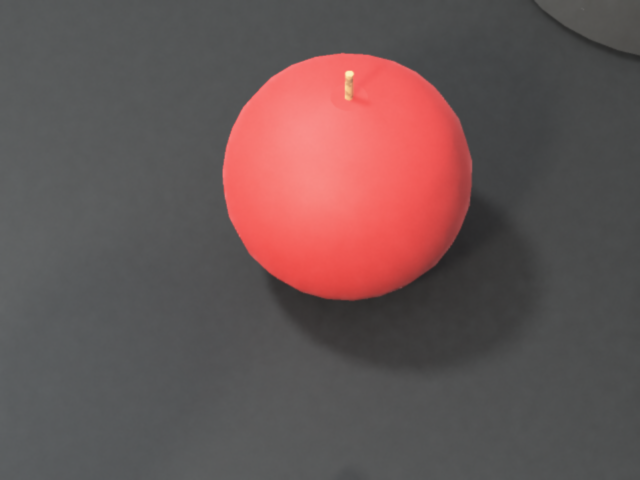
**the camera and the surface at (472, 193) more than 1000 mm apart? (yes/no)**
no

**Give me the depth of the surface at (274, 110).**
around 520 mm

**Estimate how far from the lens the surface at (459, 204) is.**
around 527 mm

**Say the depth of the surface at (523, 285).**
around 563 mm

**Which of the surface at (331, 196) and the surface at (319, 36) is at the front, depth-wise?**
the surface at (331, 196)

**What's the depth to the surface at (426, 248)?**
around 523 mm

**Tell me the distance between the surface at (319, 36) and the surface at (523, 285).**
around 135 mm

